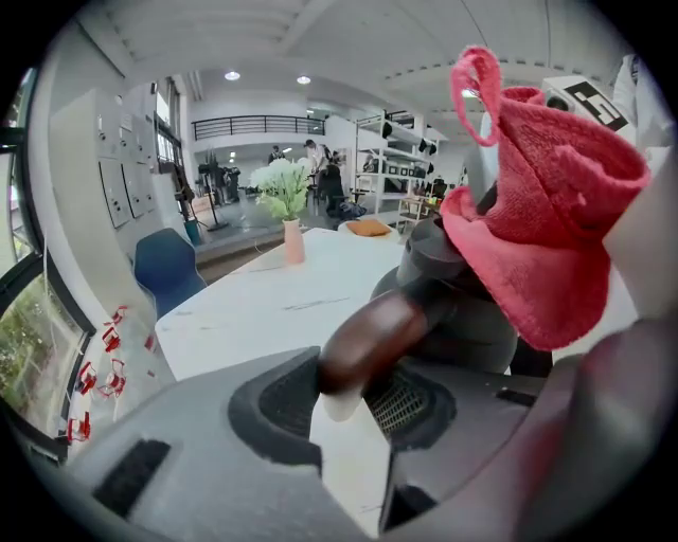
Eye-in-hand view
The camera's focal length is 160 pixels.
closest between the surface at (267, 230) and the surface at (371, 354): The surface at (371, 354).
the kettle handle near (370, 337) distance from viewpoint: 7.2 cm.
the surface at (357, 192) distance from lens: 275.2 cm.
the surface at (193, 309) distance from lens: 30.1 cm.
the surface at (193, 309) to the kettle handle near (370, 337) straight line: 43.7 cm.
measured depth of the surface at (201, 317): 28.7 cm.
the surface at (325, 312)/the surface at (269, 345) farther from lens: The surface at (325, 312).
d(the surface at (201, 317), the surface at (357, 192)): 297.2 cm.
